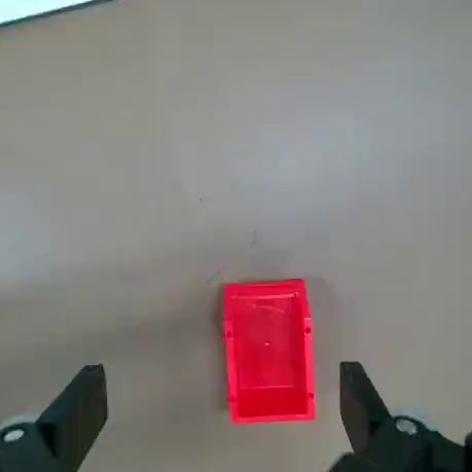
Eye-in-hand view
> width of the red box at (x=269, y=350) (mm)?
111 millimeters
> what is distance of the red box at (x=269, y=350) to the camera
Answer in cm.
57.1 centimeters
